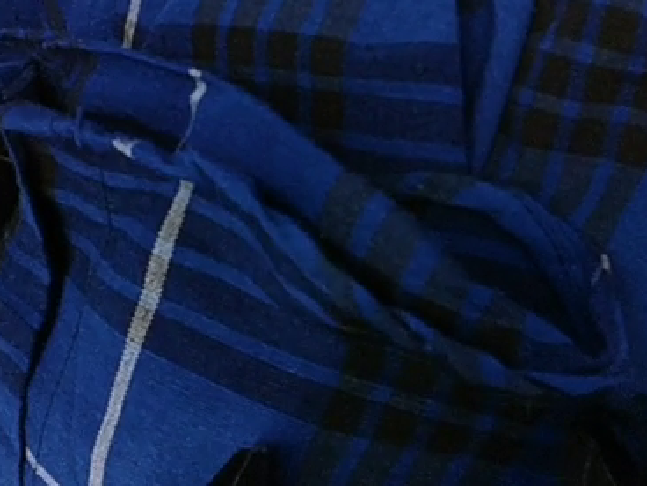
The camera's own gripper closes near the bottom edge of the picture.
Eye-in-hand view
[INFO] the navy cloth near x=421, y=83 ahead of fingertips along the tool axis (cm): 3.9
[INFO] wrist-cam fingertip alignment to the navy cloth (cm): right by 0.1, up by 5.5
